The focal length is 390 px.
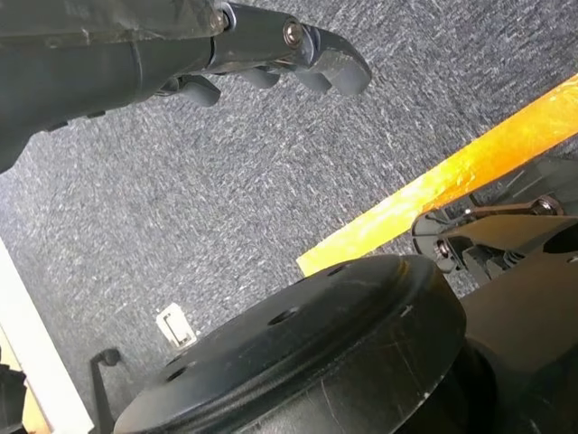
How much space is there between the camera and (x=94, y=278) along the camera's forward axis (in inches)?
31.98

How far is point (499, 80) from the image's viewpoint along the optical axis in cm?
44.0

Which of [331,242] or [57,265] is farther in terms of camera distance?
[57,265]

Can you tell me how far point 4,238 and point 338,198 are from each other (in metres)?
0.881

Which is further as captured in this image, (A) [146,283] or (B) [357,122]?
(A) [146,283]

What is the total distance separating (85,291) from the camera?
0.834 m

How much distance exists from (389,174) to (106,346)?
2.327ft

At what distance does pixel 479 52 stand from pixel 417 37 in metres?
0.072

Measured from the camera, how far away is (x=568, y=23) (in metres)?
0.406

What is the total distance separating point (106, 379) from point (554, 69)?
96.9cm

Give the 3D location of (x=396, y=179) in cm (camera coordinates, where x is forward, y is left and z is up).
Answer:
(50.7, -13.8, 4.8)

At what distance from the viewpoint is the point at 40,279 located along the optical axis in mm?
903

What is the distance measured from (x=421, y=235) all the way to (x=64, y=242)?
0.746 m

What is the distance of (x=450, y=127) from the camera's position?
18.48 inches

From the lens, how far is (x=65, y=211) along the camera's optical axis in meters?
0.821

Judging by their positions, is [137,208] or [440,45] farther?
[137,208]

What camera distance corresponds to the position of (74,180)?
78.9 centimetres

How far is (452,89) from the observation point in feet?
1.516

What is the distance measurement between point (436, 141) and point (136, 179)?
51.4cm

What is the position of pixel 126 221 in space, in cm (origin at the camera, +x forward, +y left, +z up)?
(74.0, 31.3, -0.8)

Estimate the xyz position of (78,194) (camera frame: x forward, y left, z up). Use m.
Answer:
(0.791, 0.438, 0.046)
